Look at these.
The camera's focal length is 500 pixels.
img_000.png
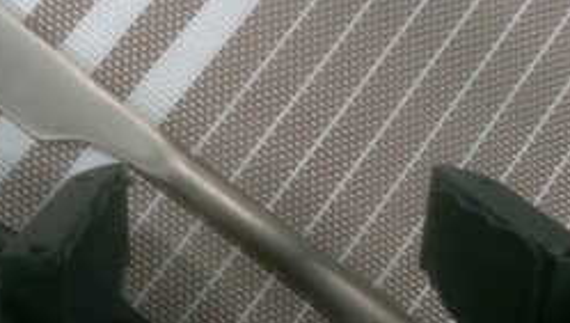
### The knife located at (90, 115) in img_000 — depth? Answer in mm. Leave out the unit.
125

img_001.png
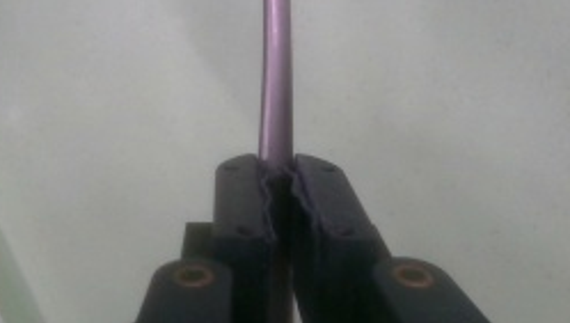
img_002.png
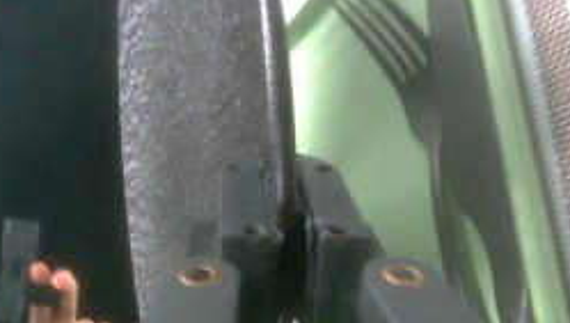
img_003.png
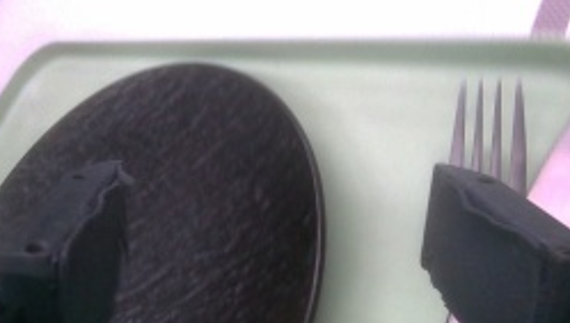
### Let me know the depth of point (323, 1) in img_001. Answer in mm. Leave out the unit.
162

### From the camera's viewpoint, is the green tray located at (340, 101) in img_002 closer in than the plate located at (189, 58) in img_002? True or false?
false

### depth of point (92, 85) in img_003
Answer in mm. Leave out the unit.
313

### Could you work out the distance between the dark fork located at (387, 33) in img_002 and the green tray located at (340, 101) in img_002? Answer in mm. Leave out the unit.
42

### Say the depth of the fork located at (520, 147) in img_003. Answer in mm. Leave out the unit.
172

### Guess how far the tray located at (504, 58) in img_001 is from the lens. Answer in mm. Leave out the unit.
149

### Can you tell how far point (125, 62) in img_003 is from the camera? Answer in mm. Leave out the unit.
308

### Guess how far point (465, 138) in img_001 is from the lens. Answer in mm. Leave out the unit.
147

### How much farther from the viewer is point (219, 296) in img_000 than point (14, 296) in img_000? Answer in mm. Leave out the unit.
72

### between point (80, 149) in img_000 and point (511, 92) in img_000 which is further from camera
point (511, 92) in img_000

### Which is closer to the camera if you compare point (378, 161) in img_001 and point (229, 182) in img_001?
point (229, 182) in img_001

